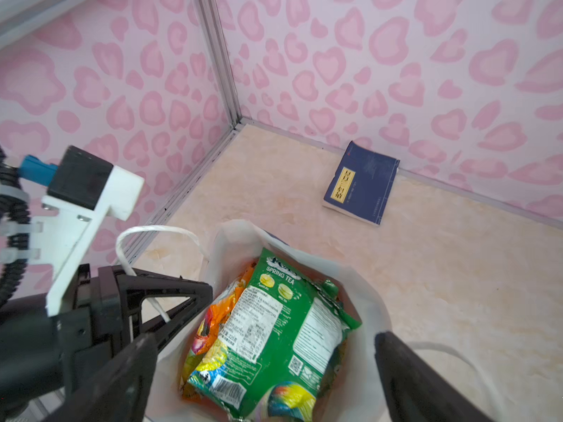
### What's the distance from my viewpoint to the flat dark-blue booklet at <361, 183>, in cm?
57.2 centimetres

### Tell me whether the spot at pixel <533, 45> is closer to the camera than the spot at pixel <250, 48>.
yes

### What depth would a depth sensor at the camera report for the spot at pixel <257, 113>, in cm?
73.1 centimetres

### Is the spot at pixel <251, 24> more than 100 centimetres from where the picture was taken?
no

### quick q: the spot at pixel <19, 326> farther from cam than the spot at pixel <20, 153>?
no

